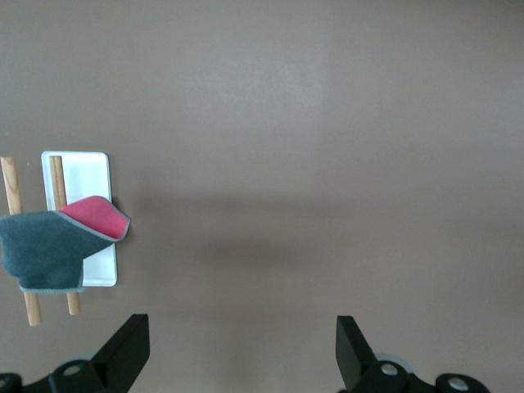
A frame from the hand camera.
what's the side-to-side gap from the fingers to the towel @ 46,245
Left by 28.2 cm
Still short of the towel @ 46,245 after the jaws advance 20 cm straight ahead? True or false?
True
